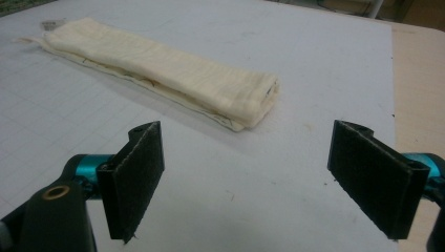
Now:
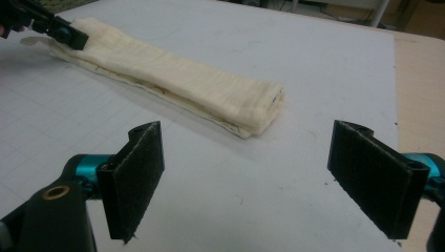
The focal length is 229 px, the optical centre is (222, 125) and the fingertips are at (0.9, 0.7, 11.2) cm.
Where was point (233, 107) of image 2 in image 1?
[226, 99]
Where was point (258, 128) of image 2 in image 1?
[252, 121]
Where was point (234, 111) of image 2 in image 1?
[227, 104]
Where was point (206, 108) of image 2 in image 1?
[197, 101]
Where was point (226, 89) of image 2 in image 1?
[218, 81]
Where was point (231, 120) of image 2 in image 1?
[223, 112]
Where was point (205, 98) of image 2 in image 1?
[196, 90]
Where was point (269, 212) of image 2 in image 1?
[261, 208]
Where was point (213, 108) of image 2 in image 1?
[204, 100]
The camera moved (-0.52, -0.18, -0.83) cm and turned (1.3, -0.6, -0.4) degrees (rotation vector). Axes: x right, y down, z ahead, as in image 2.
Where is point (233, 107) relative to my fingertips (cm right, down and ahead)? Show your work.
In image 1: (226, 99)
Lens distortion: small
Corrected for the turn = (226, 99) rotated by (-1.3, 0.6, 0.4) degrees = (229, 104)
Disparity in x = 229 - 233 = -4 px, too small to triangulate
Estimated depth ≈ 20.9 cm
Right of the camera = (x - centre x) × depth / focal length = (233 - 222) × 20.9 / 229 = 1.0 cm
Down from the camera = (y - centre y) × depth / focal length = (107 - 125) × 20.9 / 229 = -1.6 cm
From the fingertips = (right, down, depth) - fingertips = (1.0, -1.6, 20.9) - (0.9, 0.7, 11.2) = (0.1, -2.3, 9.7) cm
Between the fingers? no
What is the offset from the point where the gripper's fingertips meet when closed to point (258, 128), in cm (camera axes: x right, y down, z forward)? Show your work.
In image 1: (252, 121)
Lens distortion: small
Corrected for the turn = (252, 121) rotated by (-1.3, 0.6, 0.4) degrees = (254, 126)
Disparity in x = 254 - 258 = -4 px, too small to triangulate
Estimated depth ≈ 20.2 cm
Right of the camera = (x - centre x) × depth / focal length = (258 - 222) × 20.2 / 229 = 3.2 cm
Down from the camera = (y - centre y) × depth / focal length = (128 - 125) × 20.2 / 229 = 0.3 cm
From the fingertips = (right, down, depth) - fingertips = (3.2, 0.3, 20.2) - (0.9, 0.7, 11.2) = (2.3, -0.4, 9.0) cm
Between the fingers? no
